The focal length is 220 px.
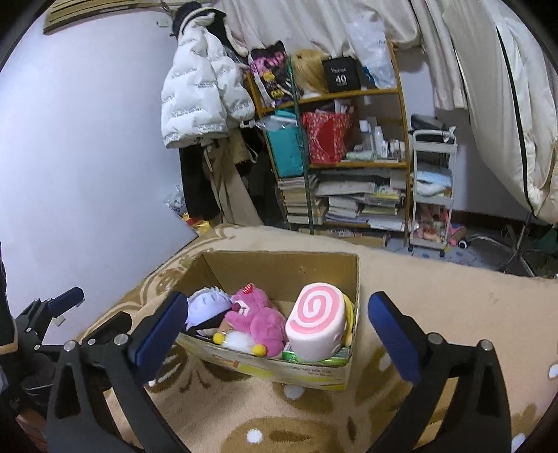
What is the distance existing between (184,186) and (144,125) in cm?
49.2

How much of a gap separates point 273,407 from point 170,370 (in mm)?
184

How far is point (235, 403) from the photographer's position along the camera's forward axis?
8.44 inches

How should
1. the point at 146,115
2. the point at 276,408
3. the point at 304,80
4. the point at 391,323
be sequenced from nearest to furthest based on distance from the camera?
the point at 391,323, the point at 276,408, the point at 304,80, the point at 146,115

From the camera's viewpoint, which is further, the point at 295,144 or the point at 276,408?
the point at 295,144

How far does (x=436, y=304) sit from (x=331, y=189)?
2.786 feet

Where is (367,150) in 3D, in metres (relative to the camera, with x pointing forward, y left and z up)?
(0.897, -0.416, 0.381)

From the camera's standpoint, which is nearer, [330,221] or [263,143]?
[330,221]

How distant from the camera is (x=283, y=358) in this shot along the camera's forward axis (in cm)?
21.1

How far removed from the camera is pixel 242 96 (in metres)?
0.86

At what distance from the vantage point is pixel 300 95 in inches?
34.69

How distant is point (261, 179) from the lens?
1228 mm

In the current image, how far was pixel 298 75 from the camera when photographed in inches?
31.26

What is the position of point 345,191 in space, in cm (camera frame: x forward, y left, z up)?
(100.2, -32.9, 19.2)

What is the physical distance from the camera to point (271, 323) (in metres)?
0.24

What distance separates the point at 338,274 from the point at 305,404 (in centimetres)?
17.9

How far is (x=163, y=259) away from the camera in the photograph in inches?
48.97
